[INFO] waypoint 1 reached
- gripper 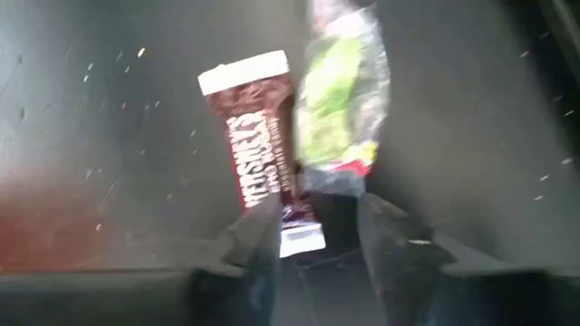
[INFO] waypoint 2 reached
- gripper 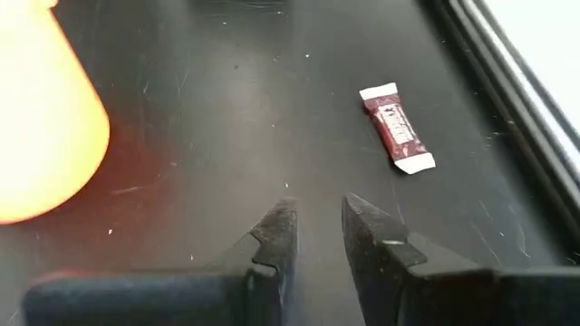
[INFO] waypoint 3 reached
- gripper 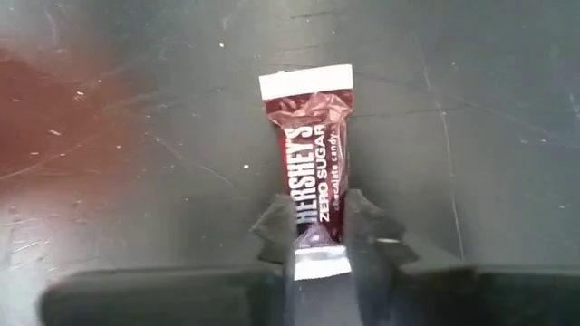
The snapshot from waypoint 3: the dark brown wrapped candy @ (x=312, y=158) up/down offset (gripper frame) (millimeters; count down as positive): -22
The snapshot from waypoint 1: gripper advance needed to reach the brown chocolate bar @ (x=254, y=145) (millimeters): 6
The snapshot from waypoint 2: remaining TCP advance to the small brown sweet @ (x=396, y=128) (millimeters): 129
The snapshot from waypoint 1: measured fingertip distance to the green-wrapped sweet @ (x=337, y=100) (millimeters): 41
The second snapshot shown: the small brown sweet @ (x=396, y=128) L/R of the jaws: right
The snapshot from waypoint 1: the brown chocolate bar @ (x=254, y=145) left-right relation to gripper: left
